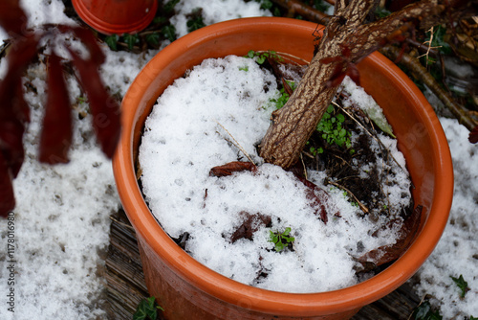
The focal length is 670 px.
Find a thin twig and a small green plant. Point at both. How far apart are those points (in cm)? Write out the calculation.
Thin twig: at (370, 134), depth ≈ 78.7 cm
Small green plant: at (334, 128), depth ≈ 79.1 cm
Gap in the image plane ≈ 4.3 cm
Depth gap = 79.1 - 78.7 = 0.4 cm
Total distance = √(gap in the image plane² + depth gap²) = √(4.3² + 0.4²) = 4.3 cm
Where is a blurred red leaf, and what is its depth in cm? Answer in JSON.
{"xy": [55, 117], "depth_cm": 48.6}
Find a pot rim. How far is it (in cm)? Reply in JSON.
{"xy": [256, 293], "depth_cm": 63.9}
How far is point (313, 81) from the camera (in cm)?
67.9
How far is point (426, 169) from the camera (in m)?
0.741
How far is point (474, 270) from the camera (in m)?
0.898
